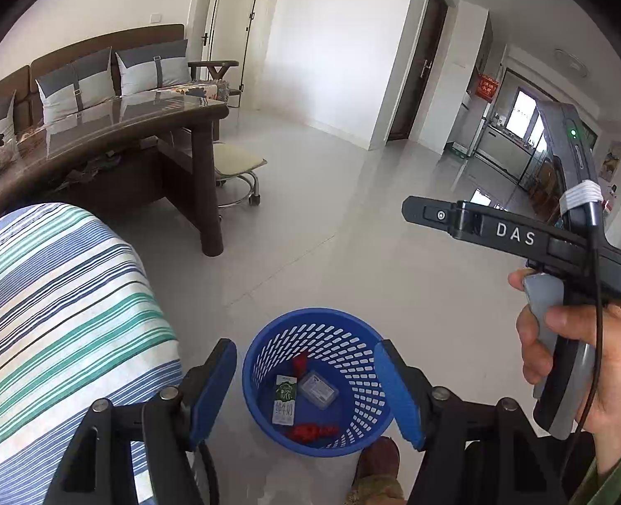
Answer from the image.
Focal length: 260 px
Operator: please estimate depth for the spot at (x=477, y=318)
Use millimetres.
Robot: About 851 millimetres.
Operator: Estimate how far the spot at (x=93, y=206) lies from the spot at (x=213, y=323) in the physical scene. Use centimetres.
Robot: About 57.1 centimetres.
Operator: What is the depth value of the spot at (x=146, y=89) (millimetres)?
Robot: About 1222 millimetres.
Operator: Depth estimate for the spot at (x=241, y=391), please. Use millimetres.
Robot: About 519 millimetres.
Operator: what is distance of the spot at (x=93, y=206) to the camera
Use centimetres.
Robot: About 59.4 centimetres.
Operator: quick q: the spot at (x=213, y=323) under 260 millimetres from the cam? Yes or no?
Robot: No.
